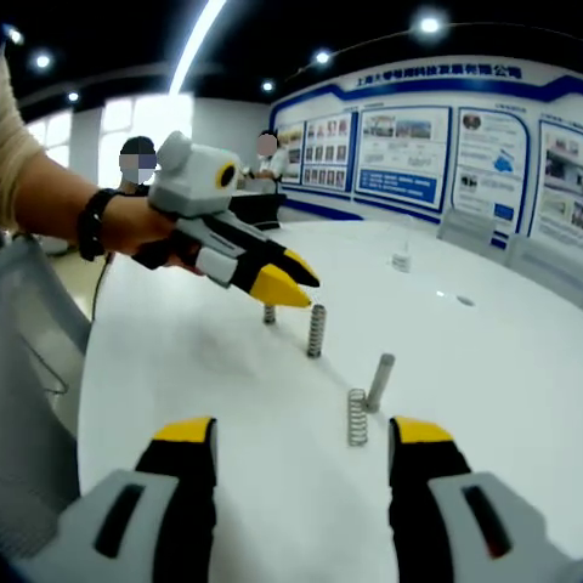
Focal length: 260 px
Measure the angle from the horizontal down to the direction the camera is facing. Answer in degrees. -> 25°
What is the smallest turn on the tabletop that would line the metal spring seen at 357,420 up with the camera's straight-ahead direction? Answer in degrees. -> 7°
